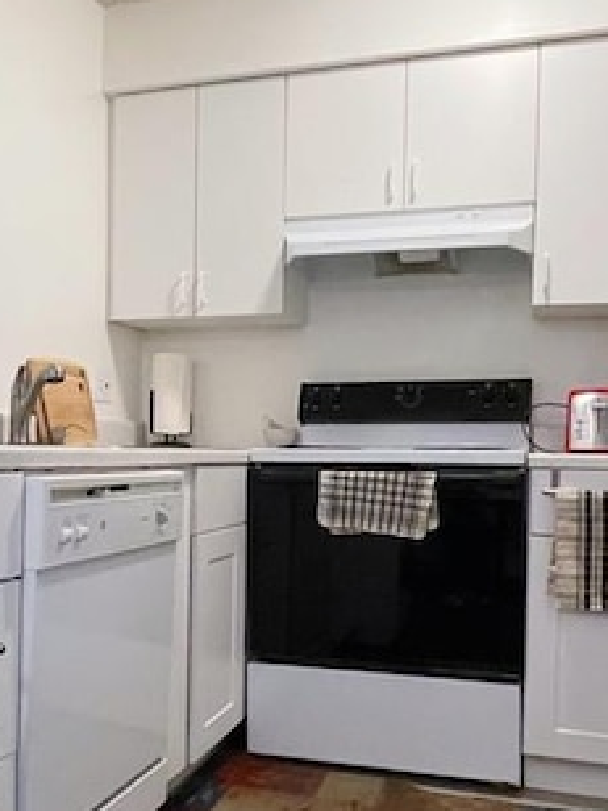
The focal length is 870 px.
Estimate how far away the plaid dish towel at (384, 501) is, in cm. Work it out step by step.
Edges: (316, 501), (438, 508)
Real span ≈ 34.0 cm
Span in pixels = √((438 − 316)² + (508 − 501)²) = 122 px
Depth = focal length × real span ÷ span in pixels = 870 × 34.0 ÷ 122 = 242.5 cm
